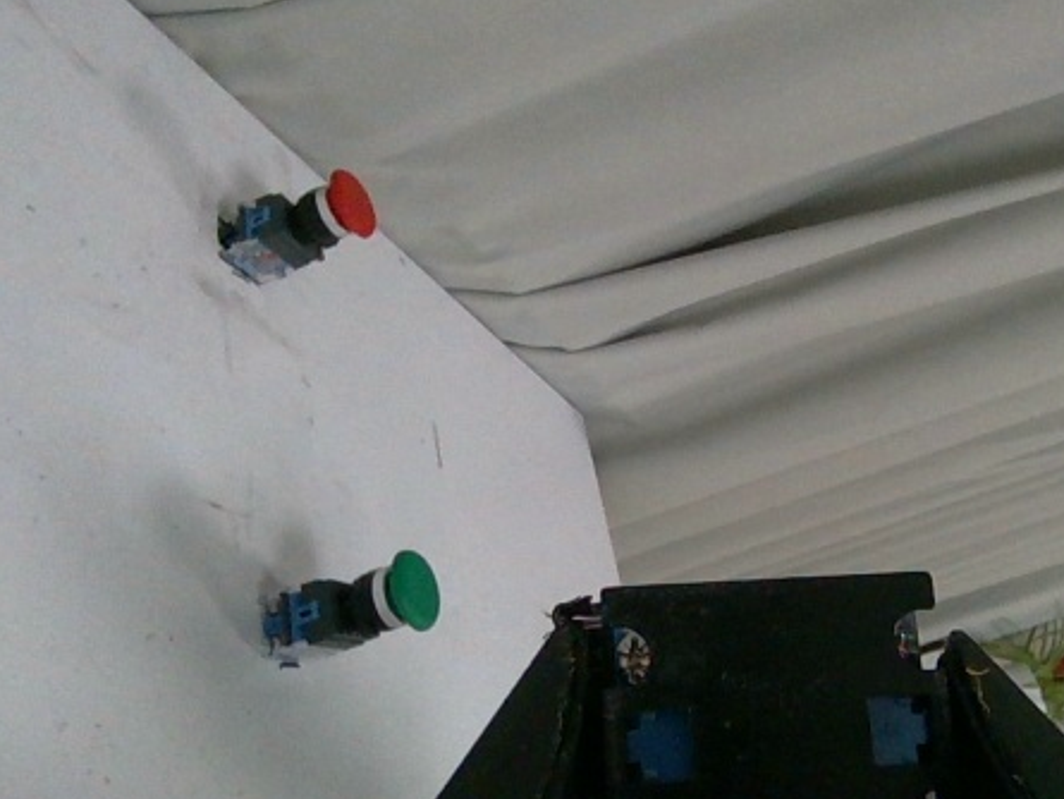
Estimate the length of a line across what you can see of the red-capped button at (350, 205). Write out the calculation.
Real size ≈ 3.5 cm
Edges: (335, 174), (366, 236)
Size in pixels = √((366 − 335)² + (236 − 174)²) = 69 px
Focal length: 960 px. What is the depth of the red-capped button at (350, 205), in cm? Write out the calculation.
Distance from the camera = focal length × real size / size in pixels = 960 × 3.5 / 69 = 48.7 cm
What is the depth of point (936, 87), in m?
0.646
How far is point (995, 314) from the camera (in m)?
1.001
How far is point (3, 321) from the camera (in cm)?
35.0
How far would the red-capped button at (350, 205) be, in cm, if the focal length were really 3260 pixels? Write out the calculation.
Distance from the camera = focal length × real size / size in pixels = 3260 × 3.5 / 69 = 165.4 cm
